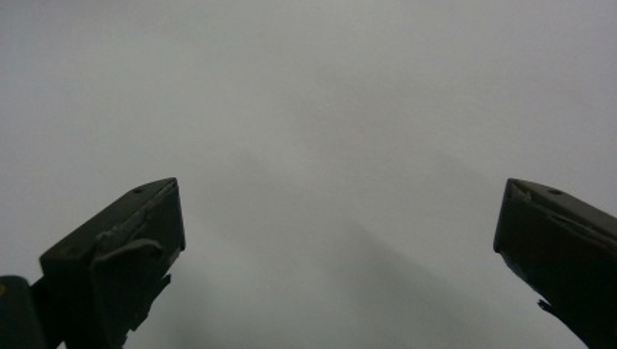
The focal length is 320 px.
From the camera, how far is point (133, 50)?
About 0.210 meters.
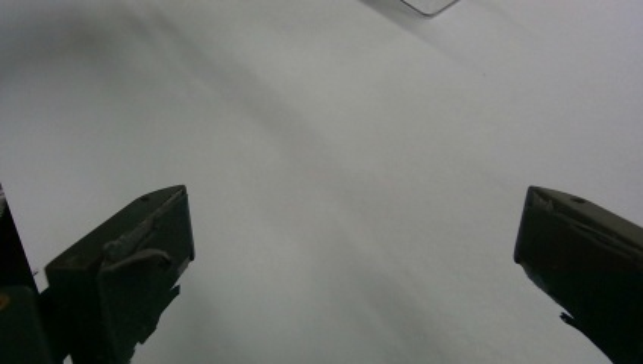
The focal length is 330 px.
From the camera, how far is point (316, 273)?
About 0.170 meters.
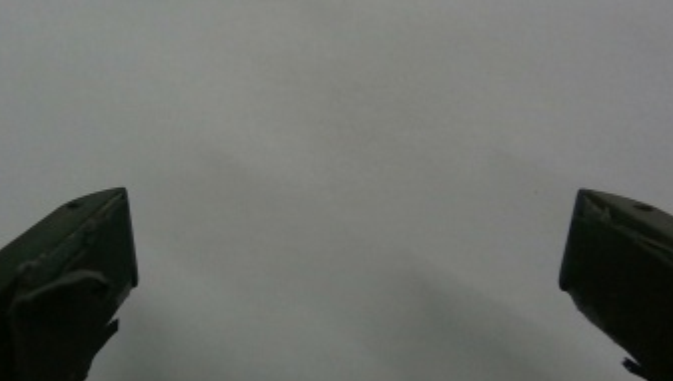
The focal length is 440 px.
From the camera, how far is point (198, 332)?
About 0.134 meters.
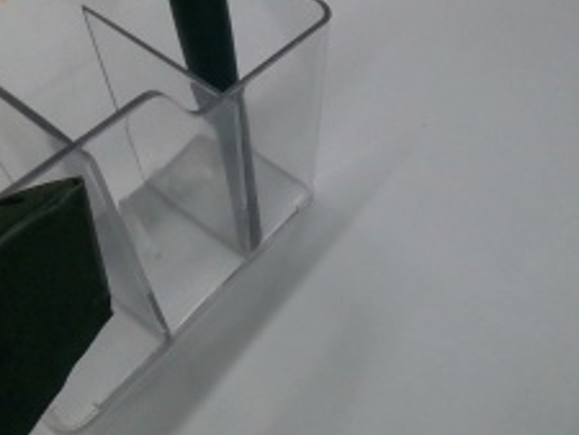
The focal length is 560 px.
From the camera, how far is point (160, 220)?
About 0.151 meters.
